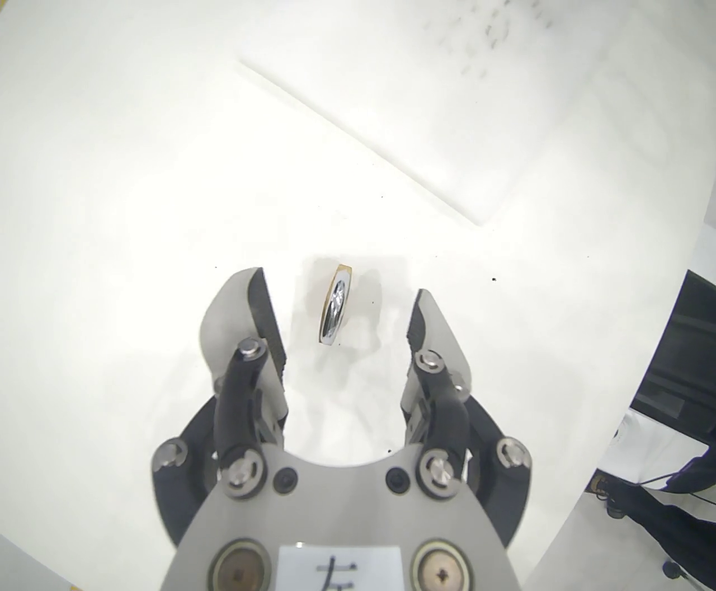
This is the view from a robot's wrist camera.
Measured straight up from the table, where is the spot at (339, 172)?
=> 0.0 cm.
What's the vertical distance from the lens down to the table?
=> 18.0 cm.
